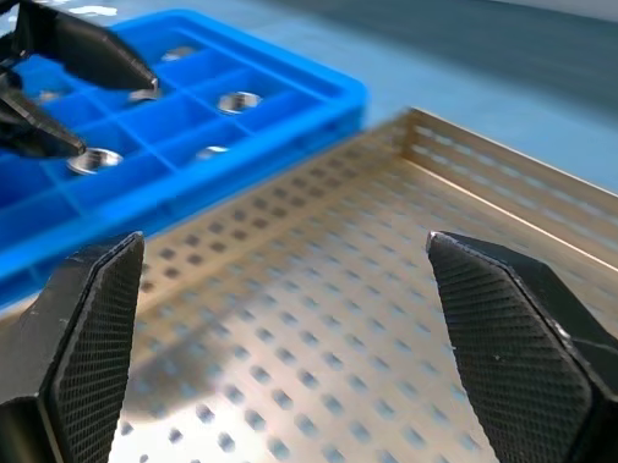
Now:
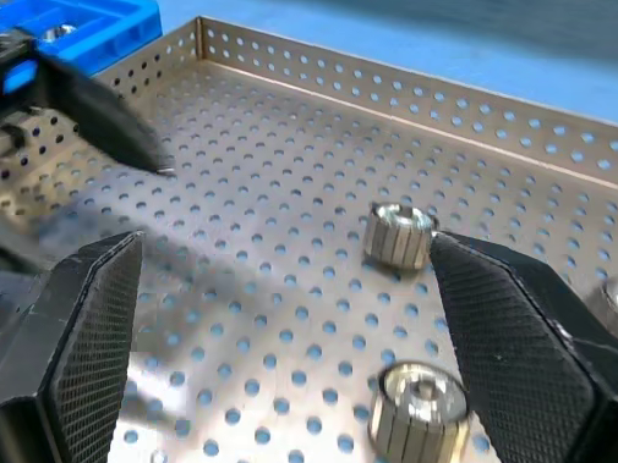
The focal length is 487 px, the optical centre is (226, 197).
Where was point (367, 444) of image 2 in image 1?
out of view
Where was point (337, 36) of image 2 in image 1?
[601, 158]
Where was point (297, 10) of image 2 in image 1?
[538, 109]
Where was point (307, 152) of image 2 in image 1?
hidden
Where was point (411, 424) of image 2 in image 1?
out of view
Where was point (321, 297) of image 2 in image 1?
out of view
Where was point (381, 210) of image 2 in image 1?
out of view
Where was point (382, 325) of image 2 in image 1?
out of view
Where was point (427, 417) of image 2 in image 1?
out of view
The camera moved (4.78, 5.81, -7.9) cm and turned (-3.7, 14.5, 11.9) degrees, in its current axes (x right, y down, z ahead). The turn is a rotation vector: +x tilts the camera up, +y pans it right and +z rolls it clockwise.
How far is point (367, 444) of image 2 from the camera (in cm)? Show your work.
Same point in image 1: out of view, so can't triangulate
Estimated depth ≈ 19.6 cm
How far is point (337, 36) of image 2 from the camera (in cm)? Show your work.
Same point in image 1: (601, 158)
Lens distortion: too large to triangulate
Estimated depth ≈ 44.4 cm
